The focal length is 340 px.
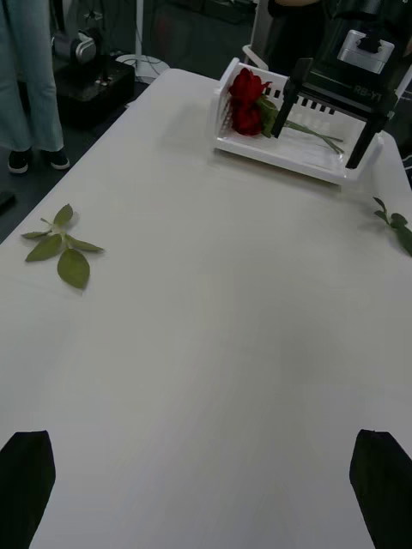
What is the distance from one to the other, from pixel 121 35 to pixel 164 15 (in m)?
1.07

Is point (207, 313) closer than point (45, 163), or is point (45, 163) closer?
point (207, 313)

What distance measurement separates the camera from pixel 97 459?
0.34m

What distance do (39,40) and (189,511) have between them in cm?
181.3

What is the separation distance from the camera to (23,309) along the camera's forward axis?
433 mm

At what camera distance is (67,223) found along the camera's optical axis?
1.768ft

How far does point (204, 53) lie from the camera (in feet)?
10.74

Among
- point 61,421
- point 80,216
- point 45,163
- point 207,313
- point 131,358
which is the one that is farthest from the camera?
point 45,163

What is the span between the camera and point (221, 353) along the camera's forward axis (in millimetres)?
445

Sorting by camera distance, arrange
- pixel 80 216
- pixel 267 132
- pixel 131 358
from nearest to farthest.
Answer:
1. pixel 131 358
2. pixel 80 216
3. pixel 267 132

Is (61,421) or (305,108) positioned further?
(305,108)

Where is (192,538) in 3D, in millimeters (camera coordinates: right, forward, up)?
(-11, 317, -252)

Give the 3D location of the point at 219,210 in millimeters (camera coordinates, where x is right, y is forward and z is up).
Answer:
(28, 631, 120)

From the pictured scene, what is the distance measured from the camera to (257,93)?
2.530 feet

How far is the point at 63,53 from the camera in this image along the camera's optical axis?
79.34 inches

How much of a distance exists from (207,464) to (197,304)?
208mm

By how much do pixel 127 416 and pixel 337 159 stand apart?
759mm

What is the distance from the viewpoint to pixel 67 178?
1.998ft

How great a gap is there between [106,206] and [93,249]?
0.348 ft

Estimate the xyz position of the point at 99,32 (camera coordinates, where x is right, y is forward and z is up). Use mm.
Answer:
(-694, 2201, 1606)

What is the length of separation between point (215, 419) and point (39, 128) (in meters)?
1.85

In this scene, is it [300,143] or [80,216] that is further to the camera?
[300,143]

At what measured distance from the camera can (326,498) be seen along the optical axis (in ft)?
1.18
